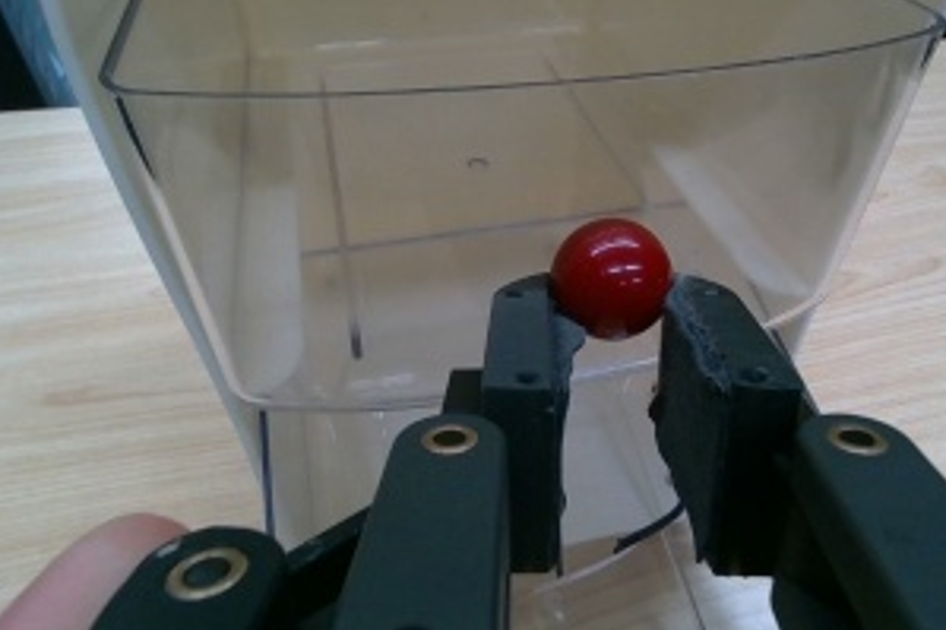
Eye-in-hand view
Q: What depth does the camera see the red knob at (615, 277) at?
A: 10.3 centimetres or so.
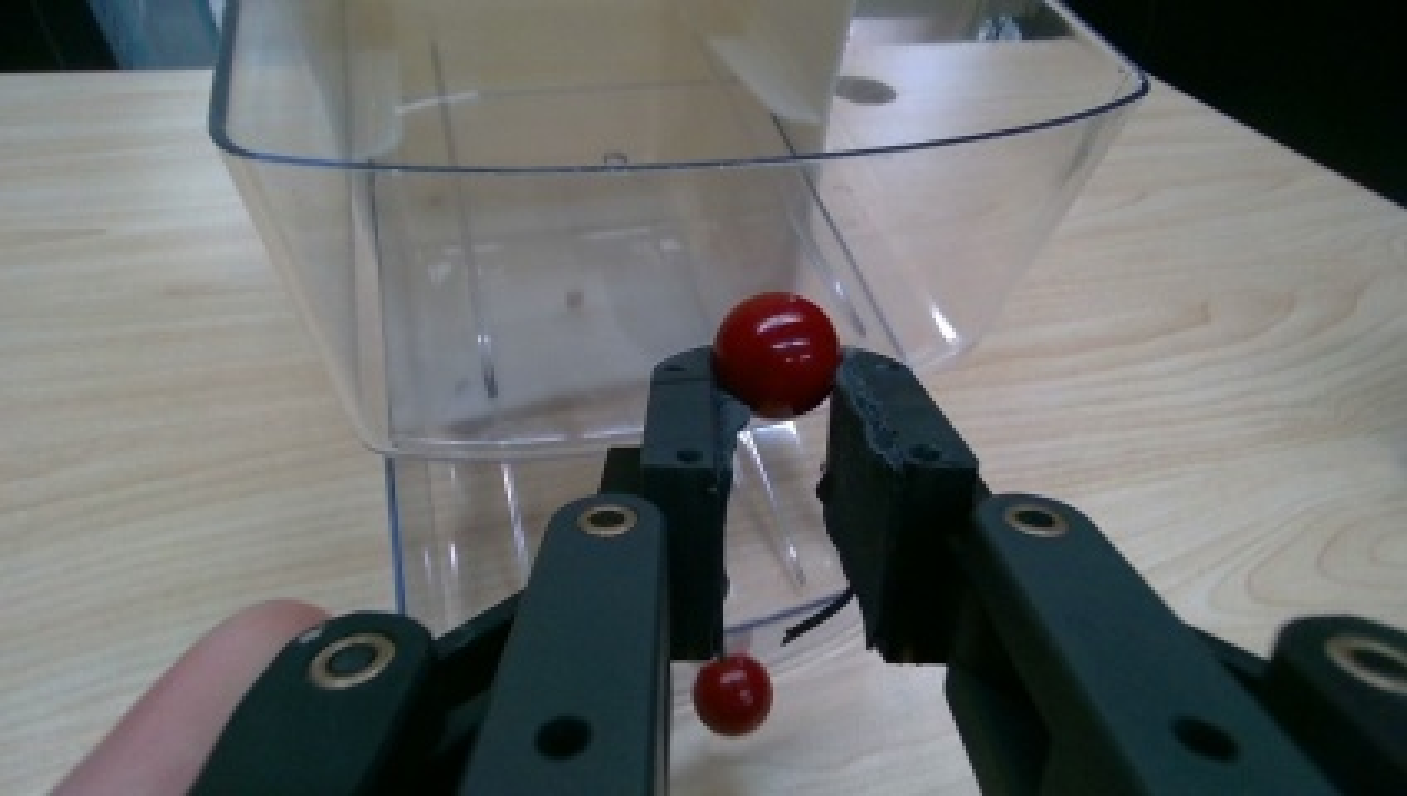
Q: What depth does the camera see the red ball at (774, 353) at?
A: 10.2 centimetres or so.
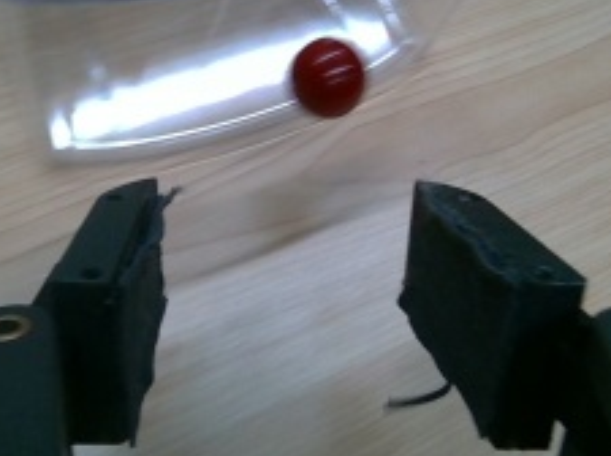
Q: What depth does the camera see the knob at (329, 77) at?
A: 12.7 centimetres or so.
